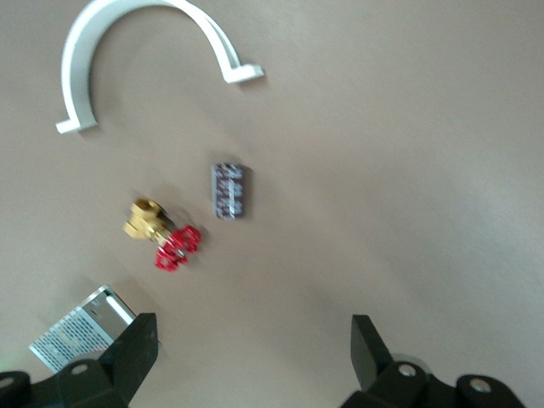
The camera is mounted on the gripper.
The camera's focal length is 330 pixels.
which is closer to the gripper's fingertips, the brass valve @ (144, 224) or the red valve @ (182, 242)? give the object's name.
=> red valve
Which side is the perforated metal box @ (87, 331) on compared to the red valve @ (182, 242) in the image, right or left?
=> left
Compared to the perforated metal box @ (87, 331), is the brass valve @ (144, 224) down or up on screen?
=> up
